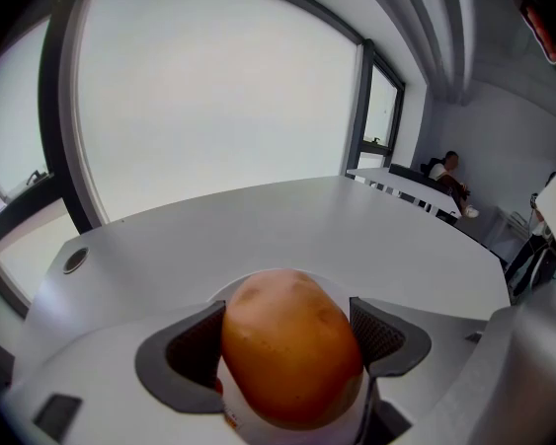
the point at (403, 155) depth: 132.1 cm
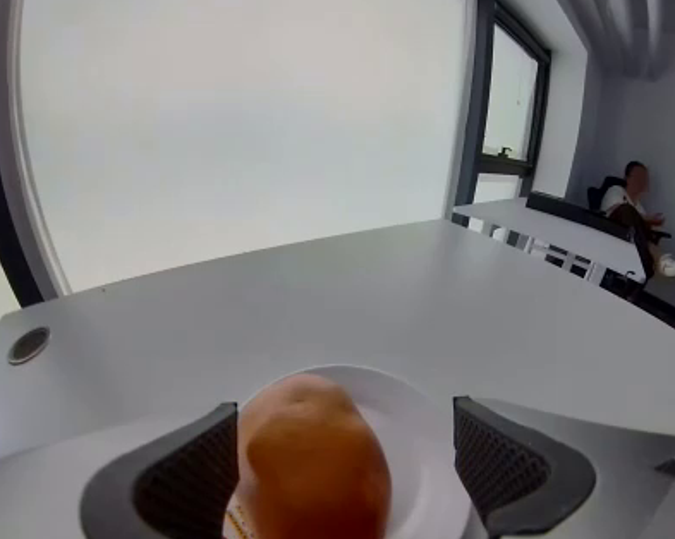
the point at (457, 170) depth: 117.3 cm
